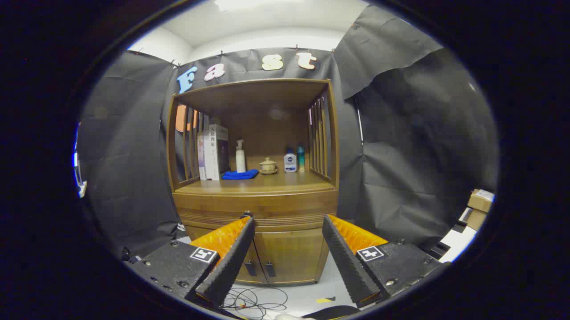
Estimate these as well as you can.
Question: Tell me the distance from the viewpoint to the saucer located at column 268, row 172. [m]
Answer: 0.661 meters

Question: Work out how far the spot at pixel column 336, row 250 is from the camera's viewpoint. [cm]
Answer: 9.1 centimeters

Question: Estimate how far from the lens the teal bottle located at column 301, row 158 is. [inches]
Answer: 28.6 inches

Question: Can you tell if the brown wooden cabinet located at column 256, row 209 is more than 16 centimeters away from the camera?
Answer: yep

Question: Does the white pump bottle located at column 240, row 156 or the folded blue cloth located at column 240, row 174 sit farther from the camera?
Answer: the white pump bottle

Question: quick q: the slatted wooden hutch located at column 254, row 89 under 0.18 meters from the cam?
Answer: nope

